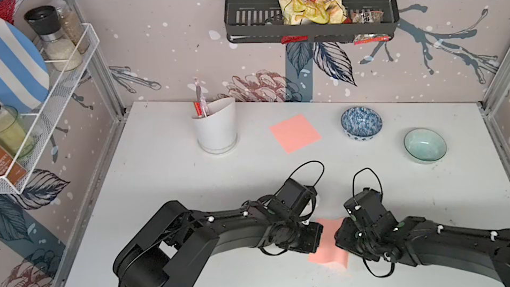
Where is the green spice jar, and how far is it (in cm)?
(2, 125), 65.6 cm
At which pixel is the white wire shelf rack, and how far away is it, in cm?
(7, 163), 64.5 cm
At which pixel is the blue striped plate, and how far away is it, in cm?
(7, 68), 75.2 cm
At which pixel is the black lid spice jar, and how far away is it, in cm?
(63, 54), 84.9 cm
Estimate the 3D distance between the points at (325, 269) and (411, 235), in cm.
30.6
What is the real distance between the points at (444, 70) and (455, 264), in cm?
79.0
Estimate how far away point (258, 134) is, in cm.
115.2
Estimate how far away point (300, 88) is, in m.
1.246
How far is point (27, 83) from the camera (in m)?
0.787
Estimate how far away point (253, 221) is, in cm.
65.1
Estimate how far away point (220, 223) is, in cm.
57.2
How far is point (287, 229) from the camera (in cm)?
74.2
